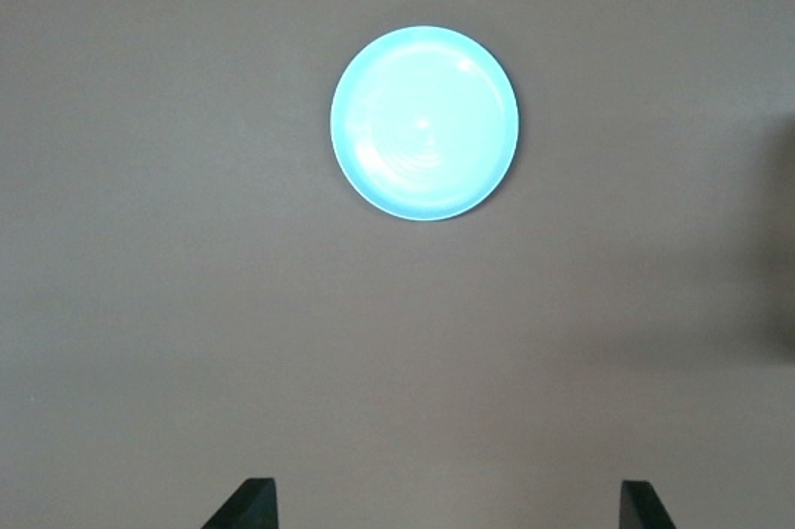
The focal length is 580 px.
Side to side, the width of the blue plate near column 425, row 116 is about 18.3 cm.
